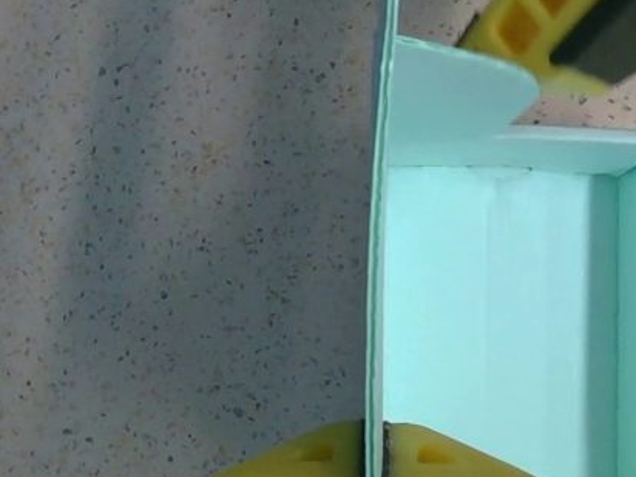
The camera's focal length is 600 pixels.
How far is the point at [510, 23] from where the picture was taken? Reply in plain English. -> The z-distance from the camera to the point at [510, 23] is 130 mm.
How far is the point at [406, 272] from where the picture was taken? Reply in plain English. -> The z-distance from the camera to the point at [406, 272] is 252 mm.
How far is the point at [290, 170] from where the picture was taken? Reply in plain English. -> The z-distance from the camera to the point at [290, 170] is 271 mm.
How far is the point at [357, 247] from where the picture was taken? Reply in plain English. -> The z-distance from the camera to the point at [357, 247] is 264 mm.
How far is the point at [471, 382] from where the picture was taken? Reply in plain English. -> The z-distance from the camera to the point at [471, 382] is 245 mm.
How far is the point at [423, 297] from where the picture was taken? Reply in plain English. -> The z-distance from the camera to the point at [423, 297] is 250 mm.
